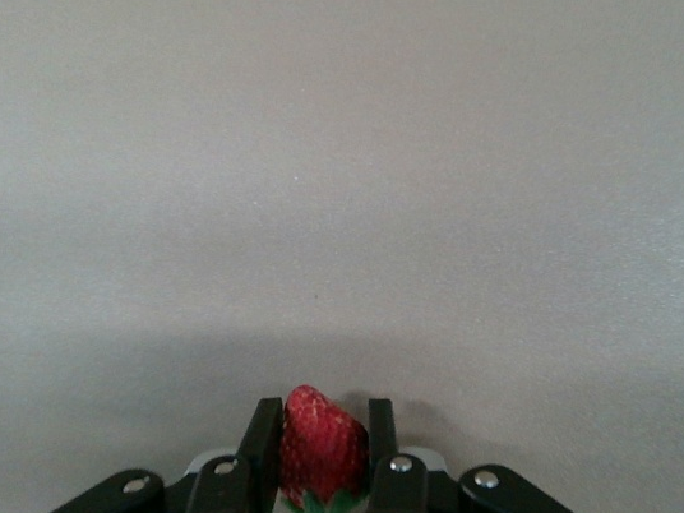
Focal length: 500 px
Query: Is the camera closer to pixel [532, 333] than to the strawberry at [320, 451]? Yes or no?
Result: No
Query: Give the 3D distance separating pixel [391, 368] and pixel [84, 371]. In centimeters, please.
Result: It's about 13.3 cm.
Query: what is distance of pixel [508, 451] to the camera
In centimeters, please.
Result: Around 16.4 cm.
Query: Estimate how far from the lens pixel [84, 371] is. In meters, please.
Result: Roughly 0.214 m.
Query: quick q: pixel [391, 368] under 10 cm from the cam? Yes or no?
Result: No
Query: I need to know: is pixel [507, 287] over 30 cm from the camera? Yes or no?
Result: No
